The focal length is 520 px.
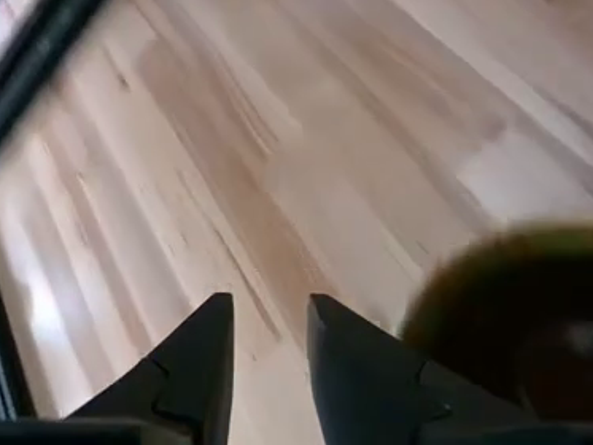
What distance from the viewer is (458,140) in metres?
0.282

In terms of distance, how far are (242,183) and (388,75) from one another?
0.372 ft

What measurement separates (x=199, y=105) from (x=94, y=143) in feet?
0.386

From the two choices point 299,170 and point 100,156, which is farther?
point 100,156

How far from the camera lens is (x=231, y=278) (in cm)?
33.6

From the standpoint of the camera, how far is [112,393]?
2.48 inches

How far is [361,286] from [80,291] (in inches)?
9.60

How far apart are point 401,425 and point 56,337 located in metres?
0.416

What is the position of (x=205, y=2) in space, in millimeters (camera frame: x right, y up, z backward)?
(-71, 170, -394)

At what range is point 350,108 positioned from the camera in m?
0.316

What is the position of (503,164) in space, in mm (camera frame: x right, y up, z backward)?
(101, 29, -269)

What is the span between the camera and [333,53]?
32.9cm

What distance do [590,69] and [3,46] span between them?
1.716ft

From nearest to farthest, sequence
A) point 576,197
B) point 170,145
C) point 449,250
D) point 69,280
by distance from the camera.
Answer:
point 576,197
point 449,250
point 170,145
point 69,280

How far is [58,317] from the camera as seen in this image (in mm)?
415

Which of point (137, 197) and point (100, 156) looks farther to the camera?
point (100, 156)

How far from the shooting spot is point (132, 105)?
0.416 metres

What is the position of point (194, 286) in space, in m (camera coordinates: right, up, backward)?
(-0.071, -0.044, -0.350)

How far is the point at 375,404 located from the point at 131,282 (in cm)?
33.9

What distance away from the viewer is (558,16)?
10.61 inches

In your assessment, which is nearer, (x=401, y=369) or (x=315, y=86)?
(x=401, y=369)

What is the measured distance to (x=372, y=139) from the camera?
306mm

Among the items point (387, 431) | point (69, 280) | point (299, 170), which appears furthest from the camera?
point (69, 280)
